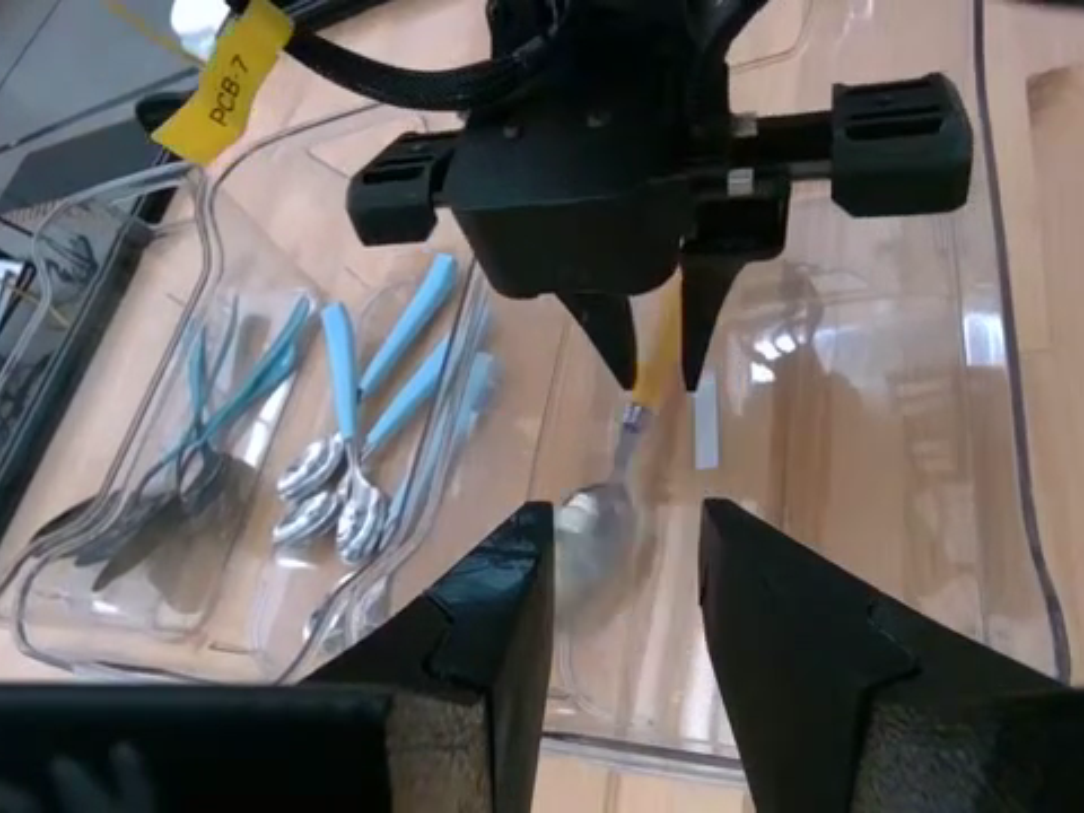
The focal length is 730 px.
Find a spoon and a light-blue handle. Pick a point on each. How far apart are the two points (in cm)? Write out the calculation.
Spoon: pixel (312, 470), depth ≈ 38.6 cm
Light-blue handle: pixel (439, 283), depth ≈ 40.6 cm
Gap across the image ≈ 12.1 cm
Depth gap = 40.6 − 38.6 = 2.0 cm
Total distance = √(gap across the image² + depth gap²) = √(12.1² + 2.0²) = 12.3 cm
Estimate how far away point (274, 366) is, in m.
0.453
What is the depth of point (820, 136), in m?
0.193
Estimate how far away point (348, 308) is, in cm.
45.2
